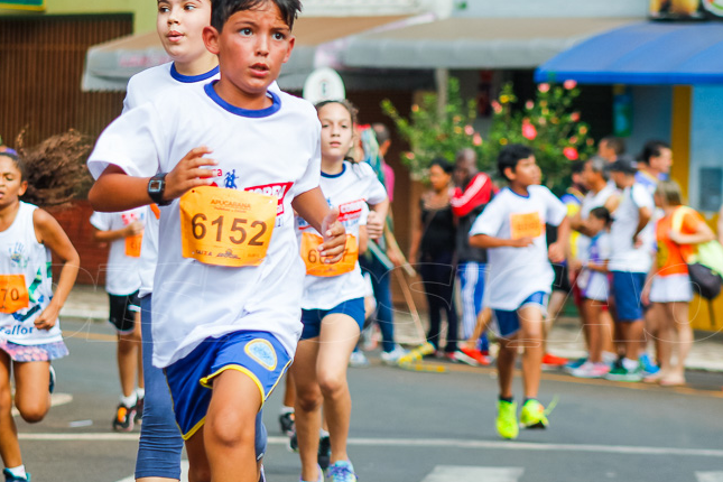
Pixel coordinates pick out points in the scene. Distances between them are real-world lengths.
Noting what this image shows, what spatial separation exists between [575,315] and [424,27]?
161 inches

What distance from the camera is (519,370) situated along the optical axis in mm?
15468

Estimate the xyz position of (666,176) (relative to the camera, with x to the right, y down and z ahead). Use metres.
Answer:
(2.68, -0.57, 14.86)

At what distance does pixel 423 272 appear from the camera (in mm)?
16681

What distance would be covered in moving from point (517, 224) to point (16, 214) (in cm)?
374

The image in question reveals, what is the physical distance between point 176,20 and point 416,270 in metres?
11.7

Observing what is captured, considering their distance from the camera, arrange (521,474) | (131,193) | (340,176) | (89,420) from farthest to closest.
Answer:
(89,420) > (521,474) > (340,176) > (131,193)

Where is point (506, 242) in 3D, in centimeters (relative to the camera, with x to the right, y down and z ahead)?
(89, 1, 1042)

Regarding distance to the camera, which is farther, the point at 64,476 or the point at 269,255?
the point at 64,476

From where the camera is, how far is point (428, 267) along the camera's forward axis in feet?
53.2

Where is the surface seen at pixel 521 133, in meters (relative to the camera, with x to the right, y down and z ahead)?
(1.81, -1.21, 19.09)

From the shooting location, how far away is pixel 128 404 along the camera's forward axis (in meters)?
10.5

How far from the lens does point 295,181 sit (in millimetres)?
4810

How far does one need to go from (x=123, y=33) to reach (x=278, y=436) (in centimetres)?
1429

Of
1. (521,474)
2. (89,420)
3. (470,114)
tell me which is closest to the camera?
(521,474)

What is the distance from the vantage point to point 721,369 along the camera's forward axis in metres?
16.2

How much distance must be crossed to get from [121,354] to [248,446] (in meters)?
5.88

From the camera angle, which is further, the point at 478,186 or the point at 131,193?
the point at 478,186

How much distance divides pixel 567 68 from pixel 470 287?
3.88 m

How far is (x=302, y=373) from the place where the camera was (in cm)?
746

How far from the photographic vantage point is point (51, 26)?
24520 millimetres

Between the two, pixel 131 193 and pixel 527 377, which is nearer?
pixel 131 193

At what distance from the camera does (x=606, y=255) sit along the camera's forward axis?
14.6m
